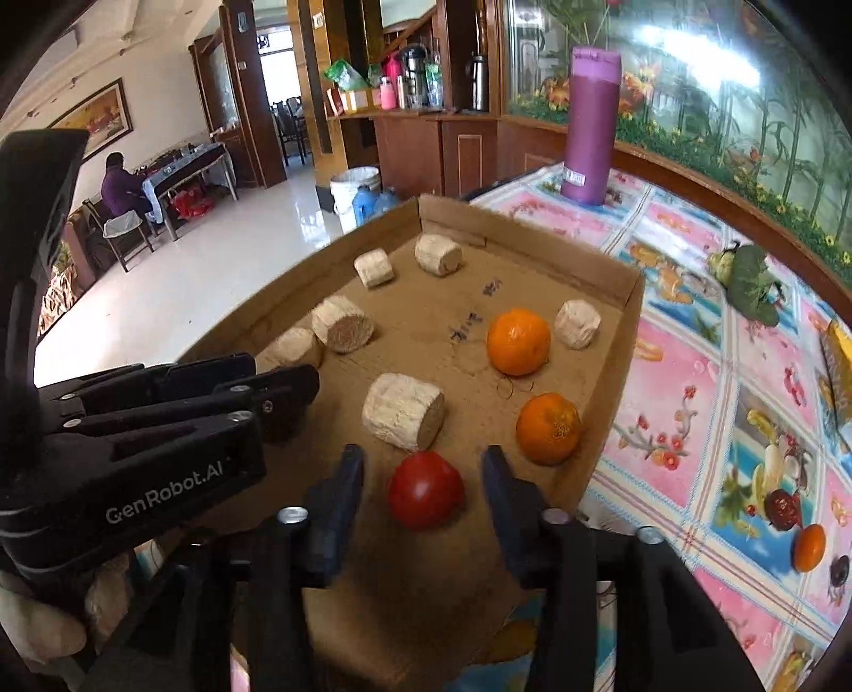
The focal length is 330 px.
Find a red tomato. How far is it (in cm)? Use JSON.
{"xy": [424, 491], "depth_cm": 11.3}
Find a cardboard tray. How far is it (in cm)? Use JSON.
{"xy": [412, 604], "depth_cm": 10.9}
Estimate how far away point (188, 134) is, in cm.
271.2
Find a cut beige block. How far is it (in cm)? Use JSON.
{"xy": [403, 409], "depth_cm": 13.3}
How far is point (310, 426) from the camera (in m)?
0.166
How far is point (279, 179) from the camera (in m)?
2.948
